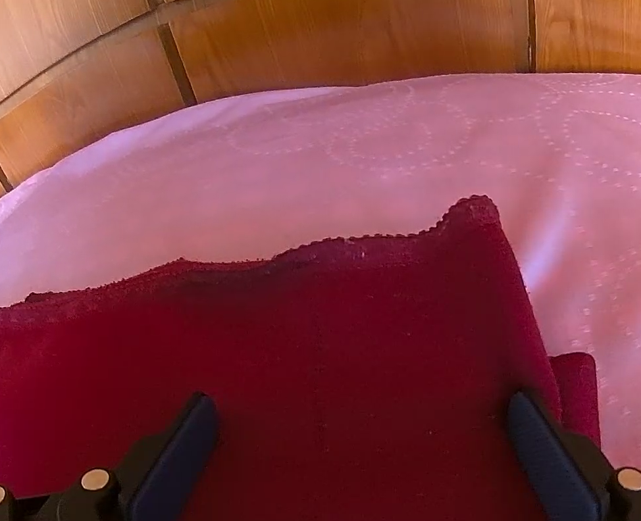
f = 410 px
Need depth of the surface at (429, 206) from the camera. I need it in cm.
21.1
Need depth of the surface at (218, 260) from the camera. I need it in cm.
22.3
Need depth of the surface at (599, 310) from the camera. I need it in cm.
13.6
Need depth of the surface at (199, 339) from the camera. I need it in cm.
15.9
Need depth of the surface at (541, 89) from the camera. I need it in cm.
28.8
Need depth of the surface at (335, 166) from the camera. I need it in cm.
26.3
